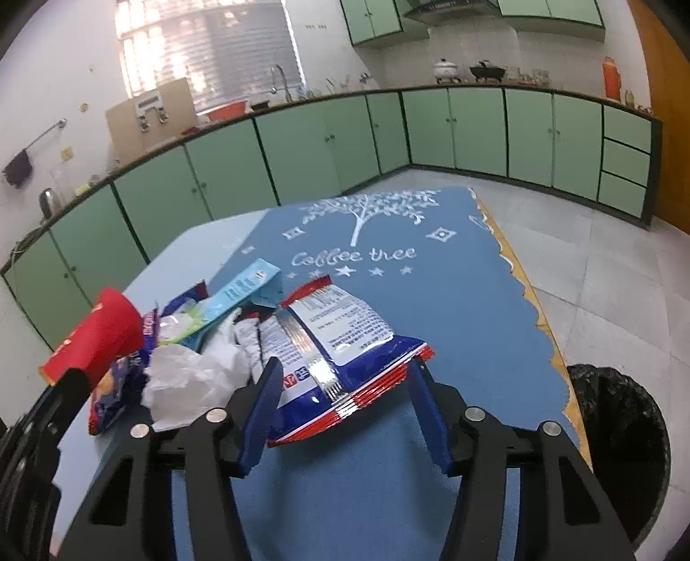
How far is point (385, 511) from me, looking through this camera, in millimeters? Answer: 94mm or so.
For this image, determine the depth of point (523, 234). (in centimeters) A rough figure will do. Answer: That's 118cm.
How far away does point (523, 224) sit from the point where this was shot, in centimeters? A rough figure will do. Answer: Close to 125cm.
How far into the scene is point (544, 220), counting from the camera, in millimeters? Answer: About 1247mm.
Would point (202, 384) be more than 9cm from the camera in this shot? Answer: Yes.
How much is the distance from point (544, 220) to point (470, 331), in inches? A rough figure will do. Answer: Best guess: 61in.
